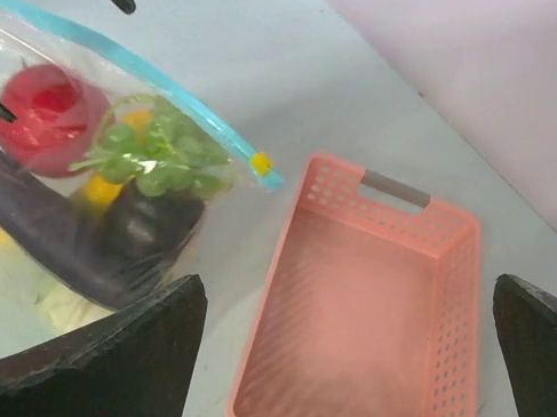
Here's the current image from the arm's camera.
measured depth of the point at (222, 102) (cm) = 64.6
distance between the point at (251, 101) and the point at (365, 171) (cm) = 21.1
Euclidean distance the point at (262, 69) to the point at (382, 49) (cm) = 23.0
the point at (554, 57) → the point at (463, 182) length (cm) = 20.0
sensor-to-point at (463, 182) distance (cm) = 68.3
nearer item, the point at (554, 57) vs the point at (382, 49) = point at (554, 57)
the point at (251, 101) camera range (cm) = 66.1
